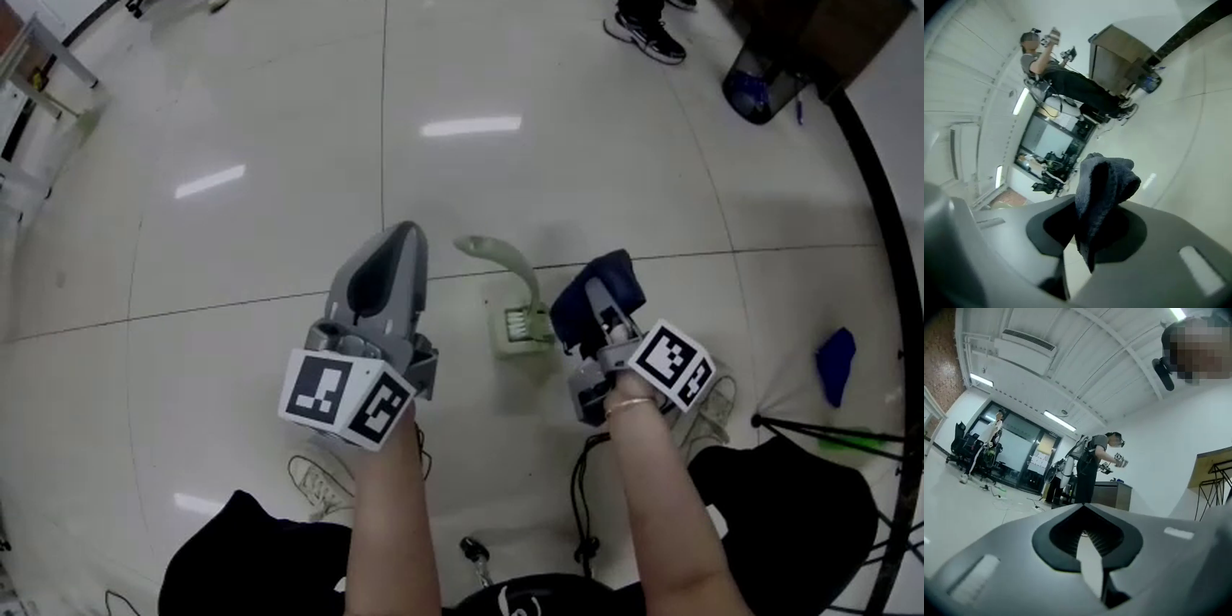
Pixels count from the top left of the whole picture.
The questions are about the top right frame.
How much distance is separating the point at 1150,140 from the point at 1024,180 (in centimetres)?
465.8

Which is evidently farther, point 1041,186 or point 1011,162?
point 1011,162

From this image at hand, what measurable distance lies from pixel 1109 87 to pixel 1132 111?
799 mm

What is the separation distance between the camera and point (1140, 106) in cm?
60.4

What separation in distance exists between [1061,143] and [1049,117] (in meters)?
1.126

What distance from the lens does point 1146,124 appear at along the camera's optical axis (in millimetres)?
442

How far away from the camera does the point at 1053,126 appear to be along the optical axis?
347.1cm

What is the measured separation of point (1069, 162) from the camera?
12.416 feet

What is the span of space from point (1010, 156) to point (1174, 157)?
4947mm

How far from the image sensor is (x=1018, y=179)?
3.888 meters

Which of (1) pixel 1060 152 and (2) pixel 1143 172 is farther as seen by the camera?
(1) pixel 1060 152

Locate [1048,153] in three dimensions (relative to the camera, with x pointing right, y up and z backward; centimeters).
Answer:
(-102.9, 0.8, -310.9)

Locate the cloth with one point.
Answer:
(1101,190)

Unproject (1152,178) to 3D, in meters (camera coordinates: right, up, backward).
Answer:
(0.269, -0.093, -0.263)

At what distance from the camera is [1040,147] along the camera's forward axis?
148.10 inches

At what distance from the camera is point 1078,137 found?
11.428ft

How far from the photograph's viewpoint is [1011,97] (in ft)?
7.614

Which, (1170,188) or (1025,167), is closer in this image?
(1170,188)
